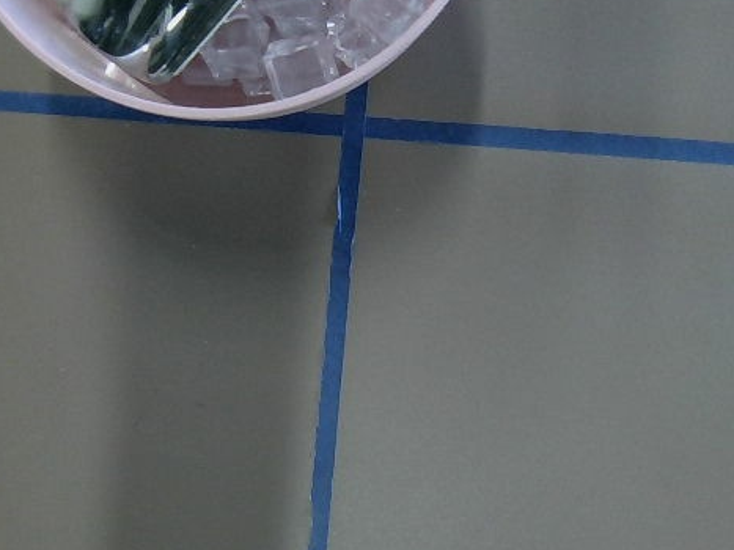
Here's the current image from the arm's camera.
So how far away from us is the spot at <722, 239> in this picture, in metres?
Answer: 0.335 m
So how far away from us is the spot at <234, 417> in this picture, in metres?
Answer: 0.348 m
So how far away from us is the spot at <187, 541> in this picture, in metres?
Answer: 0.350 m
